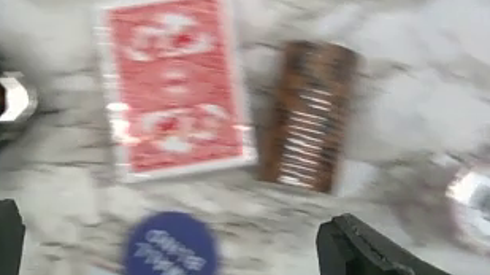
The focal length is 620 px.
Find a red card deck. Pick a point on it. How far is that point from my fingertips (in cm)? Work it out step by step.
Where the fingertips would meet: pixel (172, 232), depth: about 14.9 cm
Red card deck: pixel (179, 118), depth: about 30.0 cm
Forward = object depth - fingertip depth = 30.0 - 14.9 = 15.1 cm
Right of the fingertips: about -0.2 cm
Down from the fingertips: about -3.5 cm
Straight-line distance = sqrt(forward^2 + right^2 + down^2) = sqrt(15.1^2 + (-0.2)^2 + (-3.5)^2) = 15.5 cm
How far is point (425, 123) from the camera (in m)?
0.320
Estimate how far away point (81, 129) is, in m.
0.318
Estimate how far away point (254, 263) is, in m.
0.314
